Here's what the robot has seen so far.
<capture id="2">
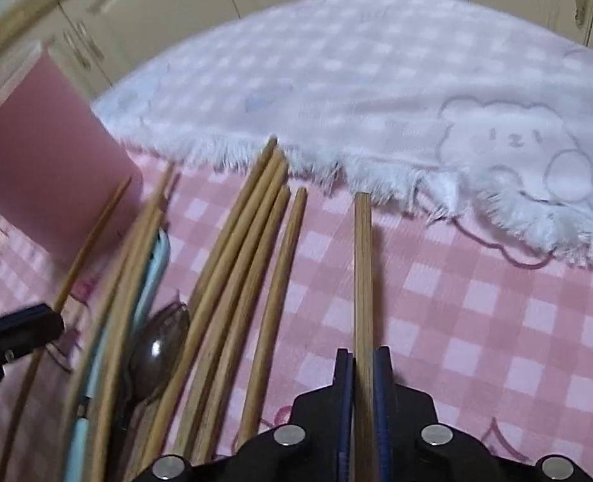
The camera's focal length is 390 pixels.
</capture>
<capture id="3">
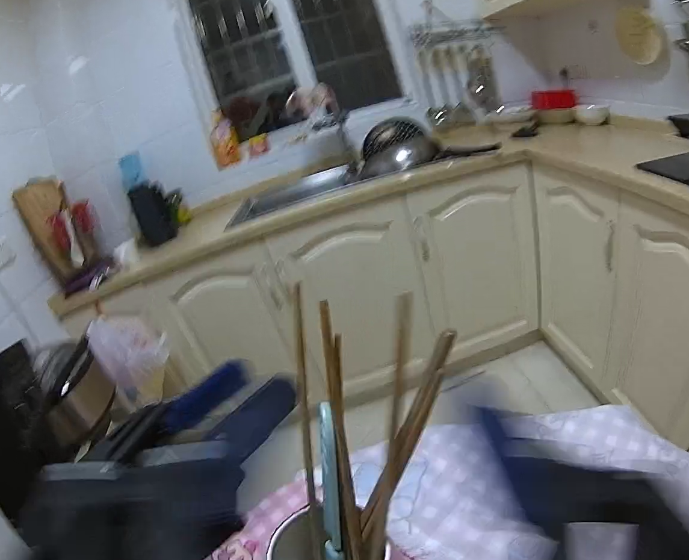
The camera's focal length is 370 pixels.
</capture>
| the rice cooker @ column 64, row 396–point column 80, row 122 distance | 117 centimeters |
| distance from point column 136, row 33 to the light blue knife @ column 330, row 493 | 181 centimeters |
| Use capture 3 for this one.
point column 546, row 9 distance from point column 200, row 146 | 161 centimeters |
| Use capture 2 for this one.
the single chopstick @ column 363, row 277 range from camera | 15 centimeters |
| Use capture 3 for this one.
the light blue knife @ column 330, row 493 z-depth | 19 centimeters |
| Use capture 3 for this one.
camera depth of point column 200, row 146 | 145 centimeters |
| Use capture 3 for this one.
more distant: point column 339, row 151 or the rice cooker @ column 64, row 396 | point column 339, row 151 |
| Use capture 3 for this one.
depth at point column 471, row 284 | 121 centimeters |
